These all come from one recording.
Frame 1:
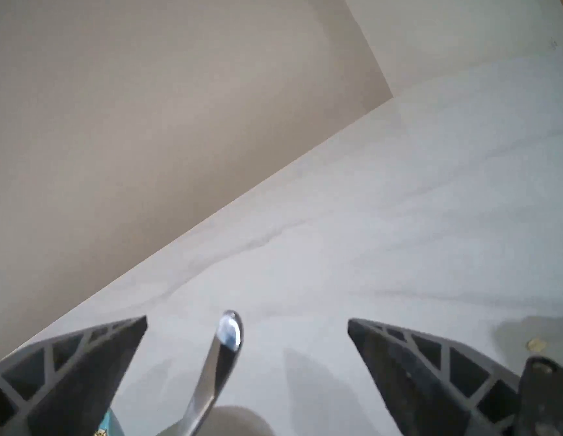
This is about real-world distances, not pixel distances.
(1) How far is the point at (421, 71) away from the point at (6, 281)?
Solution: 1295 mm.
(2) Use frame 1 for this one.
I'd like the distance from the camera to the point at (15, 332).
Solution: 773 mm.
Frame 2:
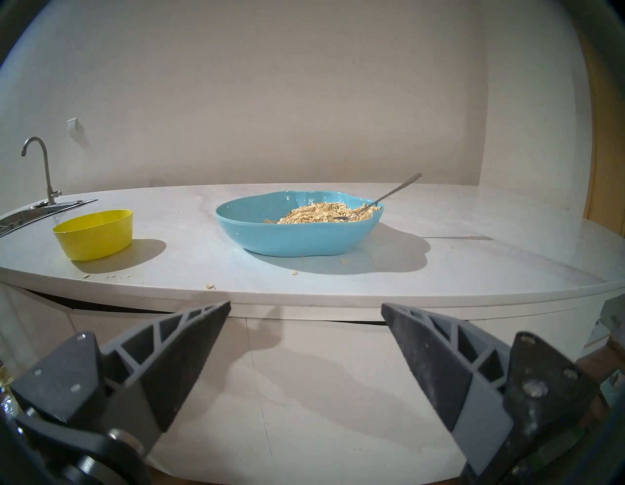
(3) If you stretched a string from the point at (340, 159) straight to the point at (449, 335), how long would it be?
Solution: 1118 mm.
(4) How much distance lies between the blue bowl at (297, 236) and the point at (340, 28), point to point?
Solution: 1121 mm.
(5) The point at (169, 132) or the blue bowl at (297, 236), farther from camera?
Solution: The point at (169, 132).
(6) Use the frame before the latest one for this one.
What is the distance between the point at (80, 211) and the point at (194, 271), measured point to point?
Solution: 537 mm.
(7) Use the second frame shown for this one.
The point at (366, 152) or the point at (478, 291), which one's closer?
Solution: The point at (478, 291).
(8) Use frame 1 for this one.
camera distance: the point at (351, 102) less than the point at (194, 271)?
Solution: No.
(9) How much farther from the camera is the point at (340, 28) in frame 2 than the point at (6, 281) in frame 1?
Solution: 148 mm.
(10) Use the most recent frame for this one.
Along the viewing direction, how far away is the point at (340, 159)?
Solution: 1108 mm.
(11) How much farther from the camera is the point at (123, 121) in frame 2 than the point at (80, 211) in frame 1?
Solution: 265 mm.
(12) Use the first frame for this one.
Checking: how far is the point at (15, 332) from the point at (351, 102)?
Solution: 1230 mm.
